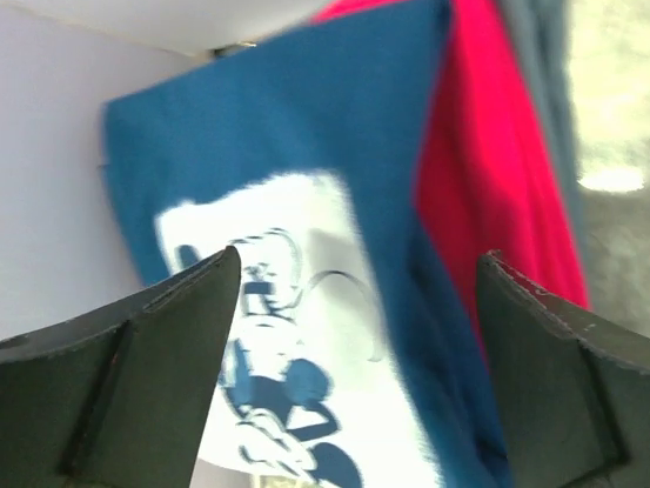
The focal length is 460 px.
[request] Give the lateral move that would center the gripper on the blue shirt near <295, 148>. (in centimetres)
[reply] 2.6 to the left
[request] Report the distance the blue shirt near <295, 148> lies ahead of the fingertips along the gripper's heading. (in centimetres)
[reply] 5.1
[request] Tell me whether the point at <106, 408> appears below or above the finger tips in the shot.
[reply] below
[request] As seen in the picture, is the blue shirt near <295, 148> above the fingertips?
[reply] yes
